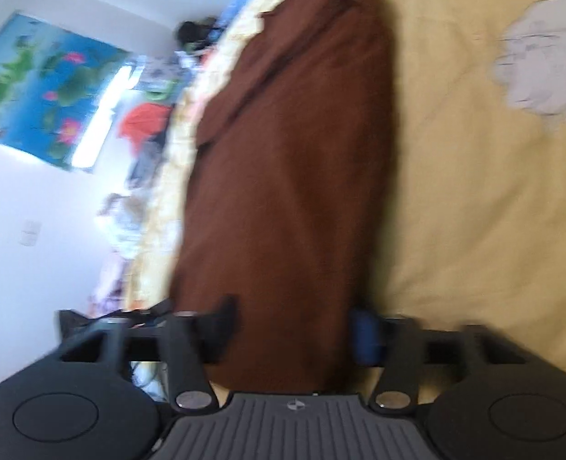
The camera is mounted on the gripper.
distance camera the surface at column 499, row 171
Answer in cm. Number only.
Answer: 11.3
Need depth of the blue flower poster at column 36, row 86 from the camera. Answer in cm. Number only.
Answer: 199.0
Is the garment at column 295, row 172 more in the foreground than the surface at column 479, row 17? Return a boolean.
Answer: false
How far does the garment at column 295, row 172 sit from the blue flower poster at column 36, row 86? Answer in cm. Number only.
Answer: 287.8
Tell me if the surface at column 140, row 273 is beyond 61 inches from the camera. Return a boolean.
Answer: false
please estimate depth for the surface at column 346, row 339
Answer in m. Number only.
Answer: 0.139
